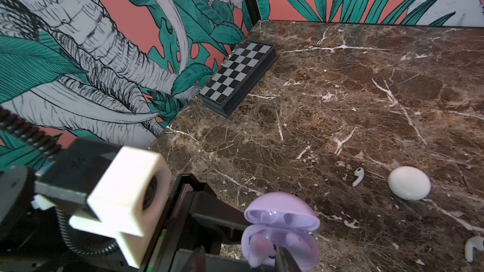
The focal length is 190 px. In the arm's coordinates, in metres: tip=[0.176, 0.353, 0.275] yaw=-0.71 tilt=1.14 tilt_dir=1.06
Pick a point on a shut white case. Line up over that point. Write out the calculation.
Shut white case: at (409, 182)
Where the gripper would land: (255, 265)
Gap right in the picture ≈ 0.182 m
Gap up in the picture ≈ 0.115 m
Picture right, in the arm's axes = (cos(yaw), sin(yaw)) = (cos(-0.71), sin(-0.71)) = (0.758, -0.652)
Picture up, in the arm's axes = (-sin(yaw), cos(yaw)) = (0.652, 0.758)
Move = gap right × picture right + gap up × picture up = 0.182 × (0.758, -0.652) + 0.115 × (0.652, 0.758) = (0.213, -0.031) m
New position = tip + move = (0.176, 0.353) + (0.213, -0.031) = (0.389, 0.322) m
Length of the move = √(0.213² + (-0.031)²) = 0.215 m
Lined up before moving (within 0.02 m)? 0.215 ≥ 0.02, so no
